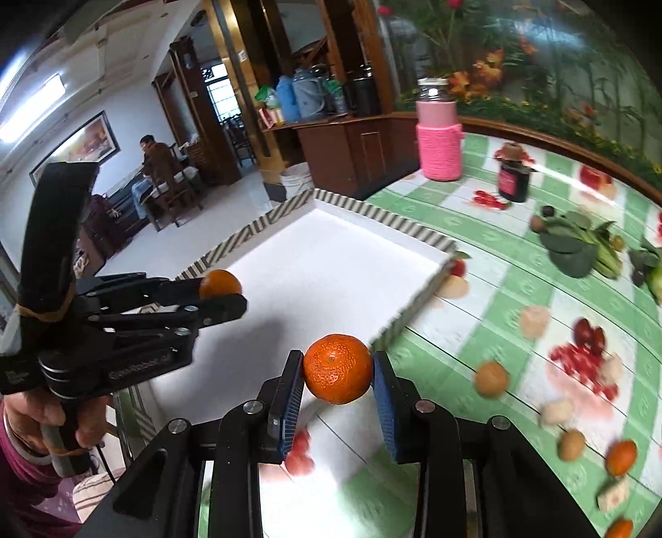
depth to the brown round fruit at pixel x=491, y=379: 0.144 m
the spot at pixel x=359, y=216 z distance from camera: 0.304 m
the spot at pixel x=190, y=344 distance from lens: 0.109 m
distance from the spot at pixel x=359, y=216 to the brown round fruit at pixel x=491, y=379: 0.236 m
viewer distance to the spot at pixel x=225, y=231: 2.143 m
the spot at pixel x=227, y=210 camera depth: 2.493 m
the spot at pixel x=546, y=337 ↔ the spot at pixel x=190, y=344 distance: 0.268 m
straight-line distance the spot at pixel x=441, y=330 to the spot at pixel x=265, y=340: 0.158 m
